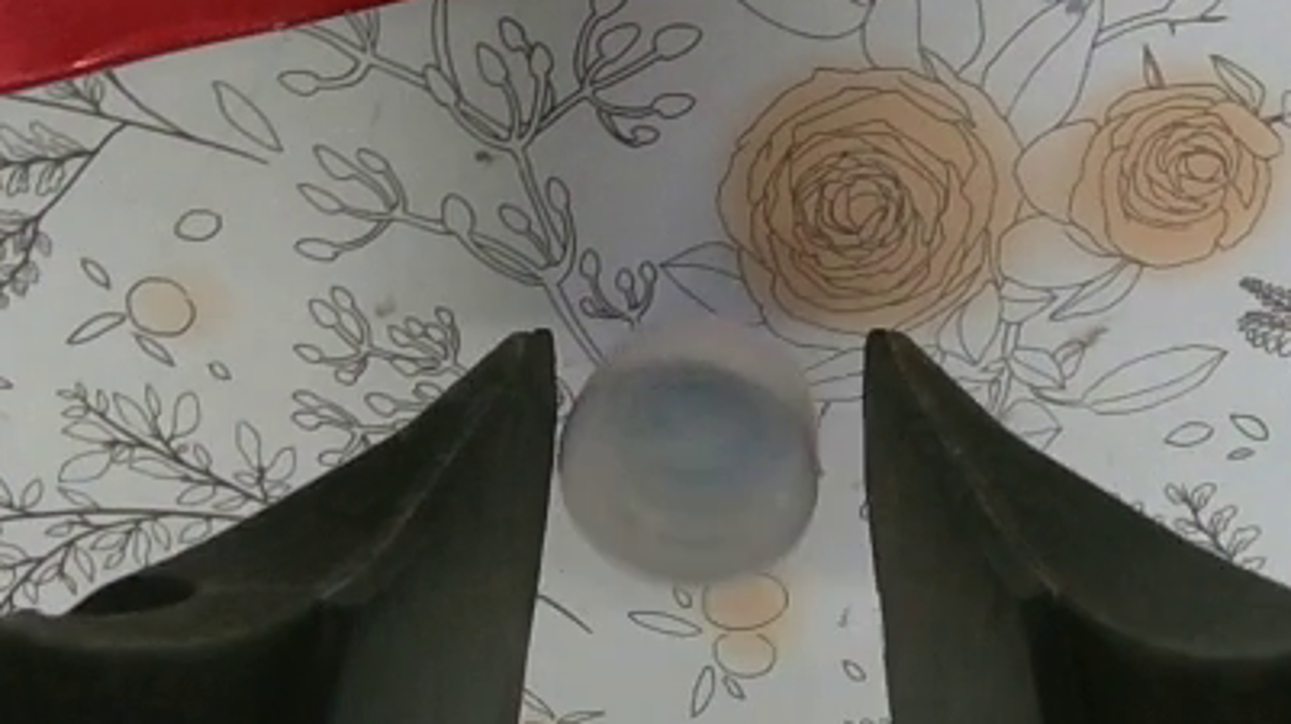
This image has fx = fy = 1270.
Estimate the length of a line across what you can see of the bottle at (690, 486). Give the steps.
True span ≈ 3.7 cm
Endpoints: (682, 324), (696, 581)
Span in pixels = √((696 - 682)² + (581 - 324)²) = 257 px
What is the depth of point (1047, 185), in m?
0.167
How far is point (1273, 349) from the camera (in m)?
0.177
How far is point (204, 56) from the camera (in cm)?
16.0
